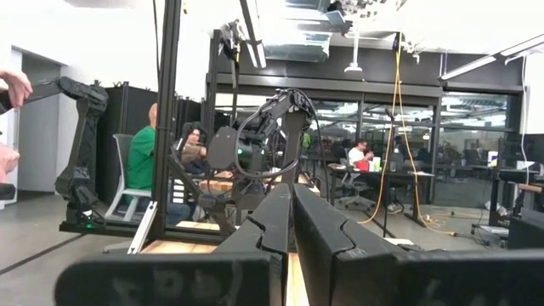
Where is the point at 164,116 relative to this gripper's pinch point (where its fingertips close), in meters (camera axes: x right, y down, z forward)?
(-0.304, -0.113, 0.648)

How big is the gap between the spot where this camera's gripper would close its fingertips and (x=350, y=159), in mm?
3816

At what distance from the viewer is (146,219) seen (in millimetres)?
724

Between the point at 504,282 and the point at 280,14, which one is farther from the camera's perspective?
the point at 280,14

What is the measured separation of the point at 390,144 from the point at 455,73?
1439 mm

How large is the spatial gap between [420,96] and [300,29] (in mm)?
2236

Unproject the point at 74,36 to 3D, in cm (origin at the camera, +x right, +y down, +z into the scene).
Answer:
(-263.2, -151.8, 365.3)

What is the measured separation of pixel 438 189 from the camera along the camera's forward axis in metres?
4.40

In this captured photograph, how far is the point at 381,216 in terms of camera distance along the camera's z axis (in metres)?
3.85

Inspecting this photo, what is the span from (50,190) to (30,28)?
211.9 centimetres

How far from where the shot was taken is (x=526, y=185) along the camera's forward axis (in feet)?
10.00

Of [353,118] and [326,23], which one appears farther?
[353,118]

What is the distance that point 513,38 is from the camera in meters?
3.67

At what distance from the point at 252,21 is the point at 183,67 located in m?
1.33

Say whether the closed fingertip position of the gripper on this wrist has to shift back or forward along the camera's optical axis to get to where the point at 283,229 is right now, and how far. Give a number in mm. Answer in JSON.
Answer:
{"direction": "back", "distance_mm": 39}

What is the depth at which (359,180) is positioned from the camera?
3845 millimetres

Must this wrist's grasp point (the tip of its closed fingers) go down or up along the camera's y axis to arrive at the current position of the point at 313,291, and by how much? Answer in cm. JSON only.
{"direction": "down", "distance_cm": 2.2}

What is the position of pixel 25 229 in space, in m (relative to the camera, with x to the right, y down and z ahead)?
(-2.641, 0.852, 2.934)

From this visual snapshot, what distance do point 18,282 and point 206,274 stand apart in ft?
9.25

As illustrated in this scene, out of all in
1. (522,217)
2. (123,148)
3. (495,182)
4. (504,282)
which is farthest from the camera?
(495,182)

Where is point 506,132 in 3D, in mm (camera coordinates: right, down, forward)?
(3665, -286, 4262)

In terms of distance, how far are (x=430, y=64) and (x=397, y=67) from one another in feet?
1.70

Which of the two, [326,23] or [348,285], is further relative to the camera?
[326,23]

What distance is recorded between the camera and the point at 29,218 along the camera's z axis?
3.29m

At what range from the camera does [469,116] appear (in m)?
4.31

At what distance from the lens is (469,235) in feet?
11.69

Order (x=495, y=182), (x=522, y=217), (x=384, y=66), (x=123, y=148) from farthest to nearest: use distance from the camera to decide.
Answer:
1. (x=384, y=66)
2. (x=495, y=182)
3. (x=522, y=217)
4. (x=123, y=148)
